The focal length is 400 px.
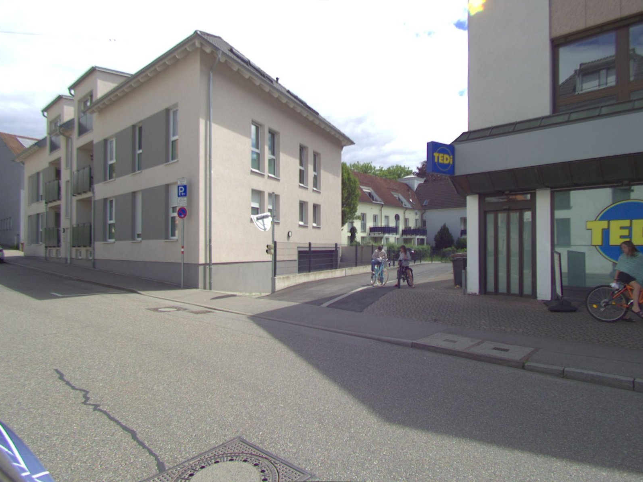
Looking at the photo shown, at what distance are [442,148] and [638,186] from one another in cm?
396

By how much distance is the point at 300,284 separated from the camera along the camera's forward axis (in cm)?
1384

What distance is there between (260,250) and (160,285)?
4.27m

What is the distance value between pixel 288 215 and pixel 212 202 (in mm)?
5578

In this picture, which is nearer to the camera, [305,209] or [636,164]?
[636,164]

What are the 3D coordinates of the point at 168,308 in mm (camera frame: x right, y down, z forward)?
(-3874, 1667, 10188)

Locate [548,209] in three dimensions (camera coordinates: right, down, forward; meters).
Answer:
(5.19, -0.69, 9.08)

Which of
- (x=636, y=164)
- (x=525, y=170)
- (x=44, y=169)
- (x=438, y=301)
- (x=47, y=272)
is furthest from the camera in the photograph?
(x=44, y=169)

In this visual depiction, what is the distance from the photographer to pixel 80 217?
23.2m

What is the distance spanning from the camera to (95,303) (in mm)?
10772

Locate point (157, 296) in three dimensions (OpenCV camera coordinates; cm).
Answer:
(-509, 167, 1252)

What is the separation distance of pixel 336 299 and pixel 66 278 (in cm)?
1397

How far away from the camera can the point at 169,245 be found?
50.4ft

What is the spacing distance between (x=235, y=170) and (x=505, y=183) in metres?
10.3

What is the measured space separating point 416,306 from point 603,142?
488 cm

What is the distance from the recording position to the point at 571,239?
29.0 ft

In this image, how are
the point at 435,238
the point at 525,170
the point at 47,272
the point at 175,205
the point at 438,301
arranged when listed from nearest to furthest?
the point at 525,170 < the point at 438,301 < the point at 175,205 < the point at 47,272 < the point at 435,238

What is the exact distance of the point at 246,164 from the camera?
16.5m

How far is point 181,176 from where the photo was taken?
14.4 metres

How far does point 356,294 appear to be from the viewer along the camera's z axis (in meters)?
11.3

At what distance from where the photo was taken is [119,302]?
11189 millimetres

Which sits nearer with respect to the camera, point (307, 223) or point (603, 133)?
point (603, 133)

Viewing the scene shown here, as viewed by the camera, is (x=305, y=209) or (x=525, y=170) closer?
(x=525, y=170)
